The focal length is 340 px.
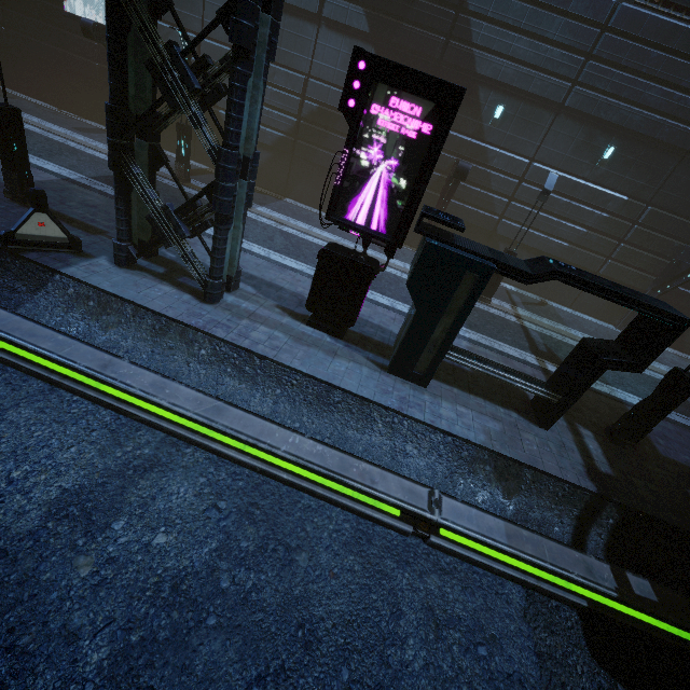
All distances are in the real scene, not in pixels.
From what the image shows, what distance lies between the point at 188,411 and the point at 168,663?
3.60 m

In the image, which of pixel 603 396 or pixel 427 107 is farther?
pixel 603 396

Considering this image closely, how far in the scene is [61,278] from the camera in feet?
27.1

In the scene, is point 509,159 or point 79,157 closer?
point 79,157

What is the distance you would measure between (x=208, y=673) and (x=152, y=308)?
6.86 m

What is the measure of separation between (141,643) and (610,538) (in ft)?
29.7

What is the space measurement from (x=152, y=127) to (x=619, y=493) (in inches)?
544

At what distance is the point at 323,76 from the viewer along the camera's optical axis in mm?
17438

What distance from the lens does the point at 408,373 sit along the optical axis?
8.84 metres

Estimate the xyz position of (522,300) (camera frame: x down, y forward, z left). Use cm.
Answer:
(-238, 1834, -943)

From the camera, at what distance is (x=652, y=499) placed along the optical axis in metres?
8.09

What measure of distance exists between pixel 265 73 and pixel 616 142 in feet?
56.6

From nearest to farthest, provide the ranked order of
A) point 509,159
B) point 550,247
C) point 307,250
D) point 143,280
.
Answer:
1. point 143,280
2. point 307,250
3. point 509,159
4. point 550,247

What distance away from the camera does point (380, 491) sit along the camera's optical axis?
6406 millimetres

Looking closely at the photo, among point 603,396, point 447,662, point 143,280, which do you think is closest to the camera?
point 447,662

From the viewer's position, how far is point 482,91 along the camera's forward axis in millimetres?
16281

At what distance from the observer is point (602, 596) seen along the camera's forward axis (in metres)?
6.59

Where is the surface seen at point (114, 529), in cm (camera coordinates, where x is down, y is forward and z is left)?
(282, 526, 351)

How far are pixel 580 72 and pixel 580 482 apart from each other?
57.9 feet

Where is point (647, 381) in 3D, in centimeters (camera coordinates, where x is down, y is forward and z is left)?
(150, 1430, -1253)

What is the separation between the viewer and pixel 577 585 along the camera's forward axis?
21.7ft

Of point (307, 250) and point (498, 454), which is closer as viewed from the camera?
point (498, 454)

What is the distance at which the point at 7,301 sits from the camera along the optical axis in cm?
806
